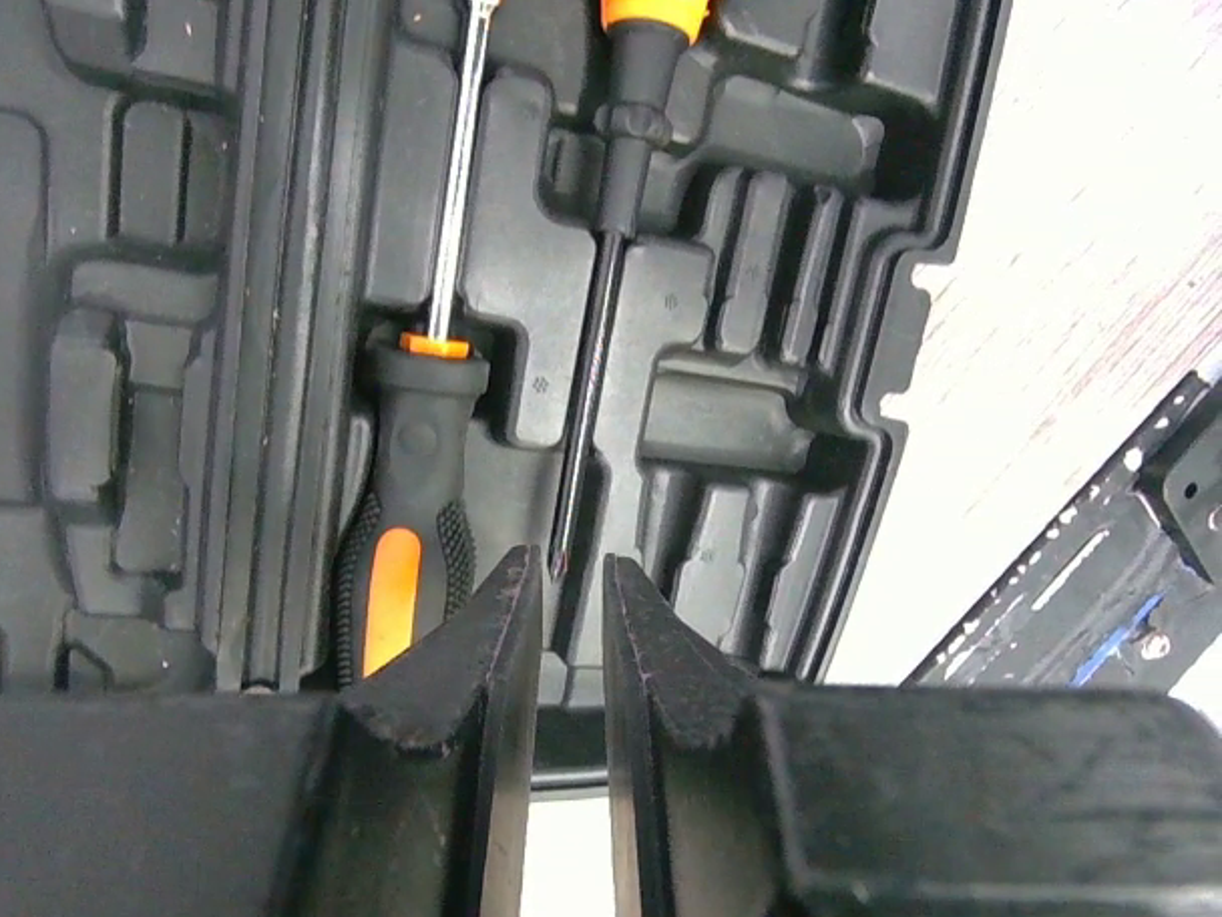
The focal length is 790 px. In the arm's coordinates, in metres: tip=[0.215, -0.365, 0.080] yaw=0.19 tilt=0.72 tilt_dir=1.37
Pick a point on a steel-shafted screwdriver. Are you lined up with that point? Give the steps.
Steel-shafted screwdriver: pixel (652, 25)
Going straight down, the gripper lands at: (508, 503)
Error right in the image ≈ 0.027 m
Error up in the image ≈ 0.105 m
Image right, in the arm's axes = (cos(yaw), sin(yaw)) = (cos(0.19), sin(0.19)) = (0.982, 0.189)
Image up, in the arm's axes = (-sin(yaw), cos(yaw)) = (-0.189, 0.982)
Move = error right × image right + error up × image up = 0.027 × (0.982, 0.189) + 0.105 × (-0.189, 0.982) = (0.007, 0.108) m
Goal = tip + move = (0.215, -0.365) + (0.007, 0.108) = (0.222, -0.257) m
Distance to move = √(0.007² + 0.108²) = 0.108 m
Lined up (within 0.02 m)? 0.108 ≥ 0.02, so no
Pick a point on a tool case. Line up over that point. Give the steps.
Tool case: pixel (187, 192)
Going straight down, the gripper lands at: (508, 503)
Error right in the image ≈ -0.067 m
Error up in the image ≈ 0.070 m
Image right, in the arm's axes = (cos(yaw), sin(yaw)) = (cos(0.19), sin(0.19)) = (0.982, 0.189)
Image up, in the arm's axes = (-sin(yaw), cos(yaw)) = (-0.189, 0.982)
Move = error right × image right + error up × image up = -0.067 × (0.982, 0.189) + 0.070 × (-0.189, 0.982) = (-0.079, 0.056) m
Goal = tip + move = (0.215, -0.365) + (-0.079, 0.056) = (0.136, -0.309) m
Distance to move = √((-0.079)² + 0.056²) = 0.097 m
Lined up before moving (within 0.02 m)? 0.097 ≥ 0.02, so no
